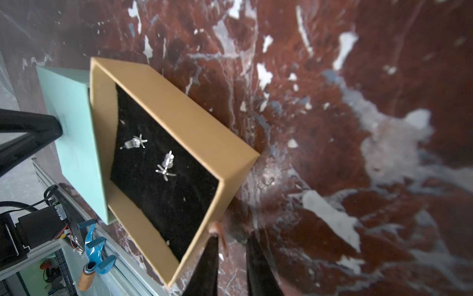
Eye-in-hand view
<question>In this photo, is the gripper on the right or the left side of the box at (184, 121)?
Options: left | right</question>
<answer>right</answer>
<question>Along the horizontal axis of the image, is the box at (184, 121) left or right of the marble at (345, 99)?
Options: right | left</question>
<answer>left</answer>
